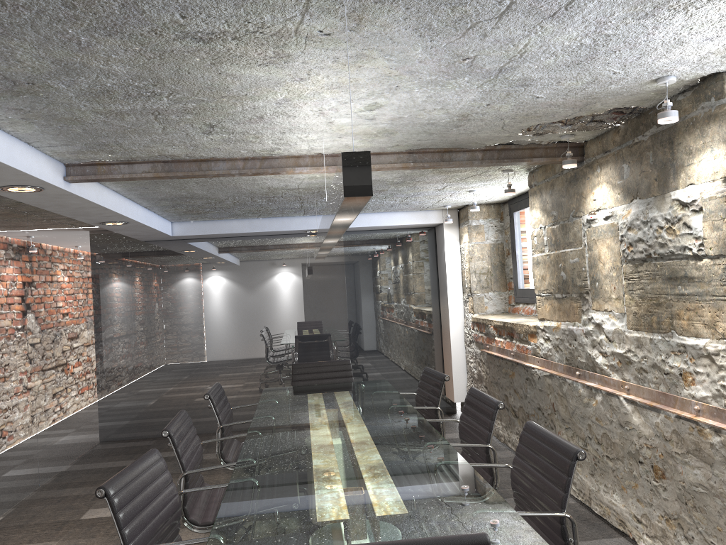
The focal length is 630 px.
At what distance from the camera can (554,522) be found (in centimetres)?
208

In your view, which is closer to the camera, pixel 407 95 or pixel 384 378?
pixel 407 95

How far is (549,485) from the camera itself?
215 centimetres

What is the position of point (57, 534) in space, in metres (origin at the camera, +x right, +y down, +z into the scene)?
(-1.88, 1.61, 3.86)

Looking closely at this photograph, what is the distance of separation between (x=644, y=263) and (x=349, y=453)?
1657 millimetres

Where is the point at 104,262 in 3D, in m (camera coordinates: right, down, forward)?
(-2.65, -0.10, 6.44)

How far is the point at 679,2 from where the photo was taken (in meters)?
1.77

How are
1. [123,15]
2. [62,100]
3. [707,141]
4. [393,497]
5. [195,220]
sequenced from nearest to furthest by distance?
[123,15]
[393,497]
[62,100]
[707,141]
[195,220]

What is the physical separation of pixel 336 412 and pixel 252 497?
1421 mm

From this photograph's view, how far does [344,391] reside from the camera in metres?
4.27

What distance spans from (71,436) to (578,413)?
4369mm

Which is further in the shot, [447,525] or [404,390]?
[404,390]

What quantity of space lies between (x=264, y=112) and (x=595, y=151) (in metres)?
1.88

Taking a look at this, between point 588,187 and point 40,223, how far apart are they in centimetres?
428

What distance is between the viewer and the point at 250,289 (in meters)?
6.58

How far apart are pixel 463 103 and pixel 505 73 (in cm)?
37

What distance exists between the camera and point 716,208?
2450 mm

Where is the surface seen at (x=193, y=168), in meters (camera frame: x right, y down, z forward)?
(-0.92, -0.56, 3.42)

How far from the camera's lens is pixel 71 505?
14.5 ft

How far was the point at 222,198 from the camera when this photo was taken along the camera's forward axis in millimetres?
4811

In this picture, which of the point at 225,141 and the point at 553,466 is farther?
the point at 225,141

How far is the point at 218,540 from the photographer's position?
1.79 m

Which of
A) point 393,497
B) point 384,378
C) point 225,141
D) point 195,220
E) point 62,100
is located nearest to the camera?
point 393,497
